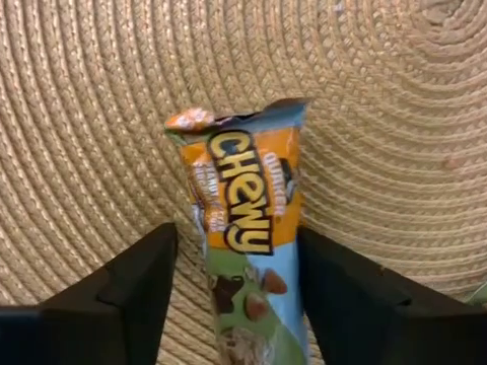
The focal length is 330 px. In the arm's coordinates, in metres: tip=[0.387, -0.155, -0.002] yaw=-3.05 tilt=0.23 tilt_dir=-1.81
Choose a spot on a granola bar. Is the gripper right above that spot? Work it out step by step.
Granola bar: pixel (238, 188)
Spot straight below the gripper: (238, 242)
Offset right in the picture ≈ -0.004 m
Offset up in the picture ≈ 0.021 m
Picture right, in the arm's axes = (cos(yaw), sin(yaw)) = (cos(-3.05), sin(-3.05)) = (-0.996, -0.091)
Picture up, in the arm's axes = (-sin(yaw), cos(yaw)) = (0.091, -0.996)
Move = offset right · picture right + offset up · picture up = -0.004 · (-0.996, -0.091) + 0.021 · (0.091, -0.996) = (0.006, -0.021) m
Goal = tip + move = (0.387, -0.155) + (0.006, -0.021) = (0.393, -0.176) m
Distance to move = √(0.006² + (-0.021)²) = 0.022 m
Lined up (within 0.02 m)? 0.022 ≥ 0.02, so no
